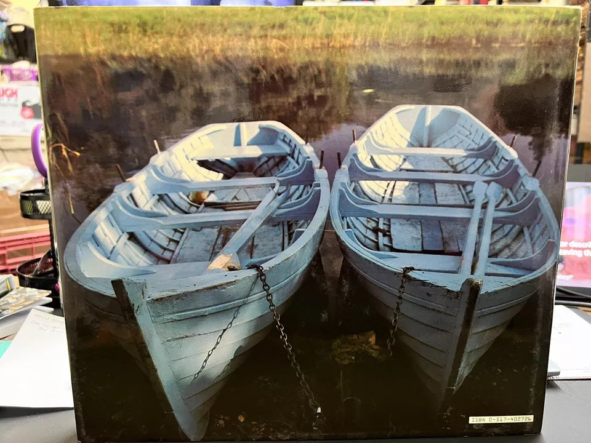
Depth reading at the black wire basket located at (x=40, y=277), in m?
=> Roughly 0.466 m.
